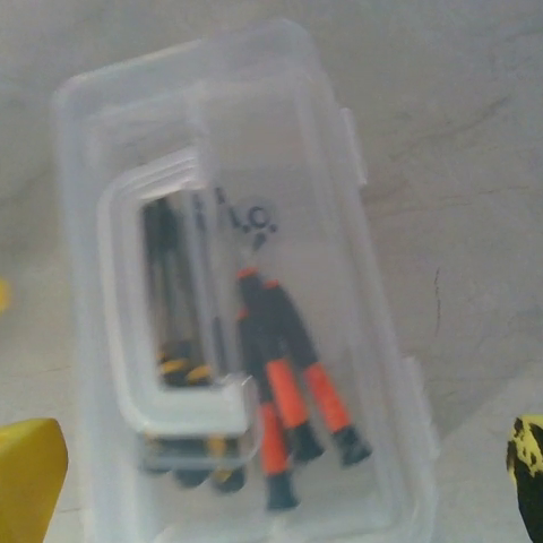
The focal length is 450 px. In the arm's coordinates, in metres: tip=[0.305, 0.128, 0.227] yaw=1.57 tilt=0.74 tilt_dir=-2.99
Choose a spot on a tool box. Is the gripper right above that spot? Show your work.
Tool box: pixel (210, 248)
Where the gripper would land: (328, 409)
Error right in the picture ≈ -0.080 m
Error up in the picture ≈ 0.113 m
Picture right, in the arm's axes = (cos(yaw), sin(yaw)) = (cos(1.57), sin(1.57)) = (0.001, 1.000)
Picture up, in the arm's axes = (-sin(yaw), cos(yaw)) = (-1.000, 0.001)
Move = error right × picture right + error up × picture up = -0.080 × (0.001, 1.000) + 0.113 × (-1.000, 0.001) = (-0.113, -0.080) m
Goal = tip + move = (0.305, 0.128) + (-0.113, -0.080) = (0.192, 0.048) m
Length of the move = √((-0.113)² + (-0.080)²) = 0.138 m
Lined up (within 0.02 m)? 0.138 ≥ 0.02, so no
